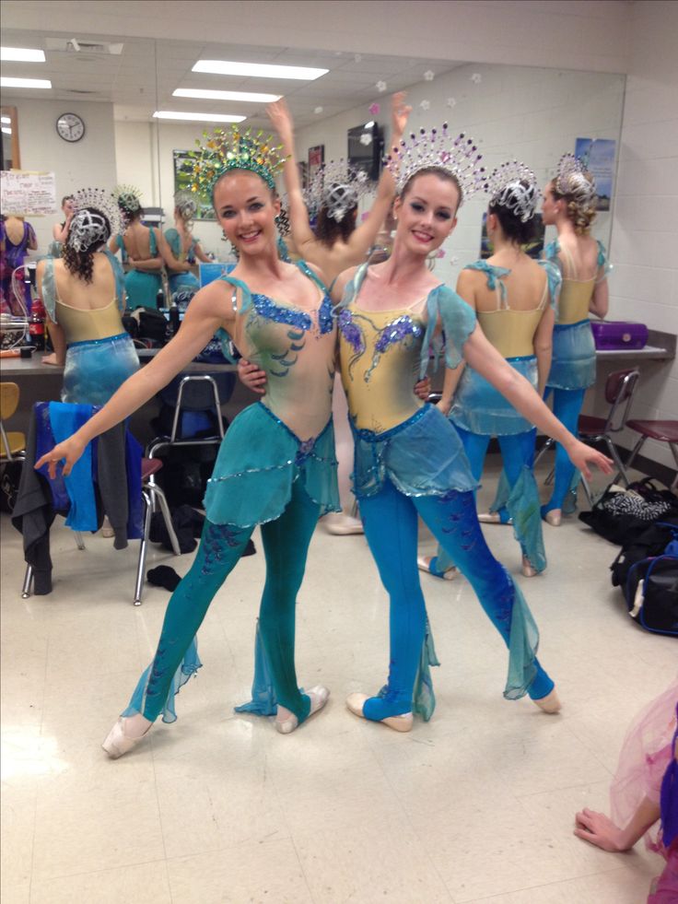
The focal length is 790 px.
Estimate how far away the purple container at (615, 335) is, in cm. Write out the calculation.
Endpoints: (592, 334), (648, 334)
True span ≈ 31.4 cm
Apparent span = 648 − 592 = 56 px
Distance = focal length × true span / apparent span = 790 × 31.4 / 56 = 443.0 cm
